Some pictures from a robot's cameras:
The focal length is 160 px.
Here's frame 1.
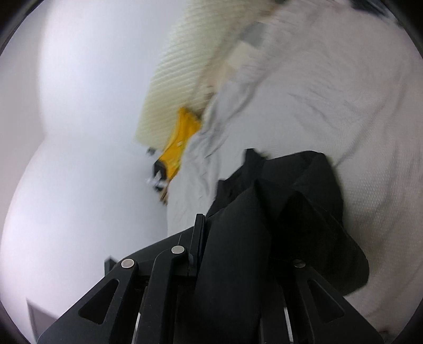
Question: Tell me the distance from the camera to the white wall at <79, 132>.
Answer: I'd estimate 1.46 m.

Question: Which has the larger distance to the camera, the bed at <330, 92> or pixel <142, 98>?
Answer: The more distant is pixel <142, 98>.

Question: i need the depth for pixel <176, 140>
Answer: Approximately 1.39 m.

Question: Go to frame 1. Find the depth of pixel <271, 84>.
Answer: The depth is 0.51 m.

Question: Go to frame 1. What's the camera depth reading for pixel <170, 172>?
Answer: The depth is 1.47 m.

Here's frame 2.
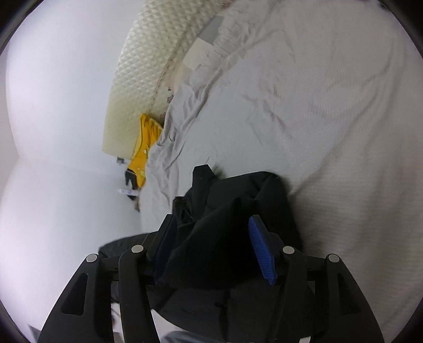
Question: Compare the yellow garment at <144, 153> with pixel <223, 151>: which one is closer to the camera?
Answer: I'd say pixel <223, 151>.

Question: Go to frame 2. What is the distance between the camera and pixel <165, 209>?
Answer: I'd say 0.74 m.

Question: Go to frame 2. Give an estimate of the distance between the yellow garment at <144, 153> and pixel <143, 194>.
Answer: Roughly 0.34 m in a straight line.

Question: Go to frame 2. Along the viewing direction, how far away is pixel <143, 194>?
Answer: Looks like 1.22 m.

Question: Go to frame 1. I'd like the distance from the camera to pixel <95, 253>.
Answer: Somewhere near 1.13 m.

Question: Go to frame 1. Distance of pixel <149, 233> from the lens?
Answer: About 1.57 m.

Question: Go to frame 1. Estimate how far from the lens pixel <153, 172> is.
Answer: It's 2.02 m away.

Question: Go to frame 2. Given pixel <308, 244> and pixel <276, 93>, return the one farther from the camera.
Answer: Pixel <276, 93> is farther.

